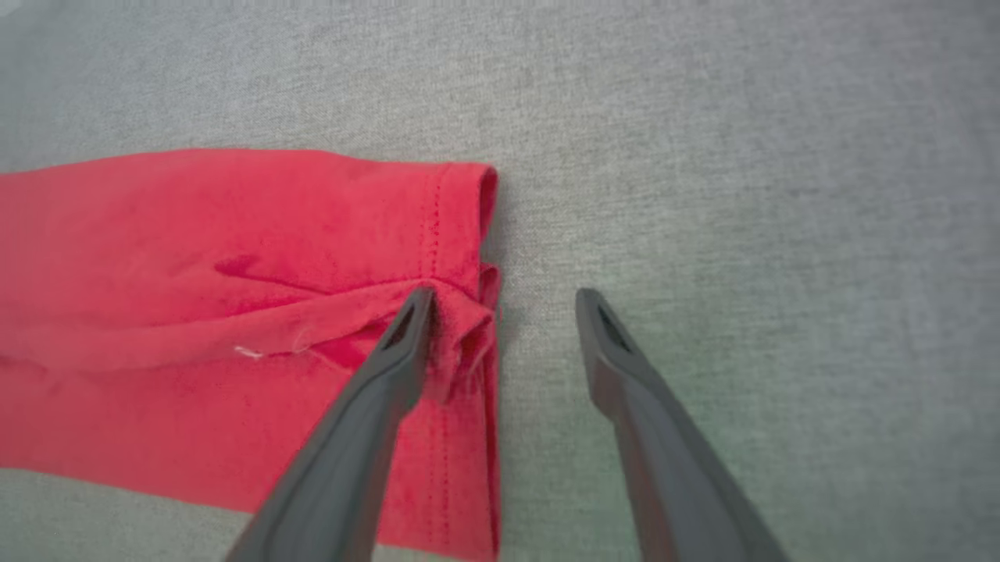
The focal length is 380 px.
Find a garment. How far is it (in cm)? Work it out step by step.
Pixel: (216, 268)
Edges: (249, 151), (249, 510)
Size in the image = 510 - 151 = 359 px
True size ≈ 13.4 cm
Distance = focal length · true size / size in the image = 380 · 13.4 / 359 = 14.2 cm
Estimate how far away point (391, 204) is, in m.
0.117
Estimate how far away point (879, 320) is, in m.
0.094
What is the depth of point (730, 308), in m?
0.104
